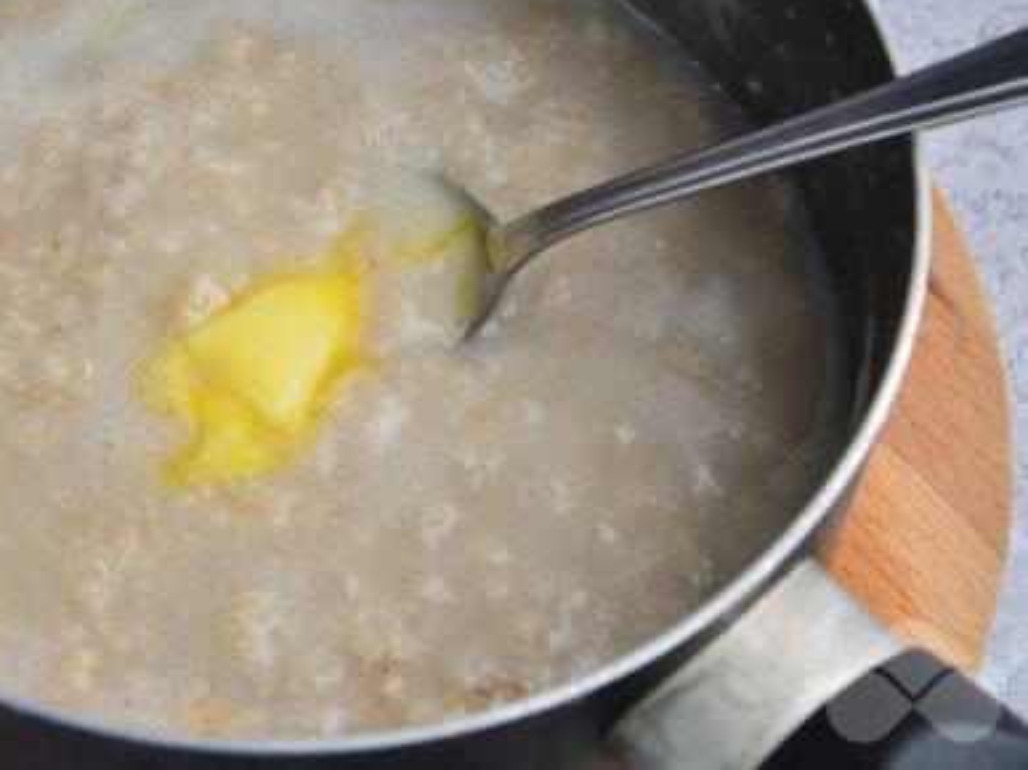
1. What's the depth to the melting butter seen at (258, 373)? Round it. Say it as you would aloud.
Thirty-seven centimetres.
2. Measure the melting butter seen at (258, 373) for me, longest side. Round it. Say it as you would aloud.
Four centimetres.
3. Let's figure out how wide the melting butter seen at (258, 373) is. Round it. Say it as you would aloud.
Two centimetres.
